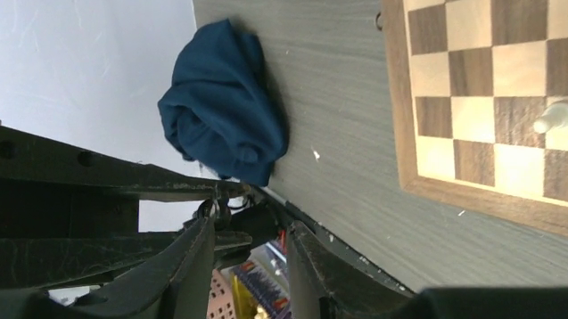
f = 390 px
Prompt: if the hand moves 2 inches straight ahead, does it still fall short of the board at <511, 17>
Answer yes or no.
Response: Yes

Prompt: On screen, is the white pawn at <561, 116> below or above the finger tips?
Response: In the shot, the white pawn at <561, 116> is above the finger tips.

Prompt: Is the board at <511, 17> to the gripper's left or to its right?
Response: Pretty sure it's right.

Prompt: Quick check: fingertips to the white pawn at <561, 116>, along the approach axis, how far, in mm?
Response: 73 millimetres from the fingertips.

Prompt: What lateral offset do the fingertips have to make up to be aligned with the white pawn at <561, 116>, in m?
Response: Probably 0.168 metres to the right.

